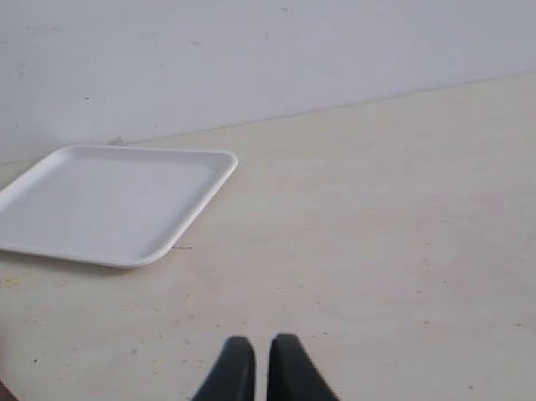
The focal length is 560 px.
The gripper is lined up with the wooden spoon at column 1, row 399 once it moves 174mm to the left and 172mm down.
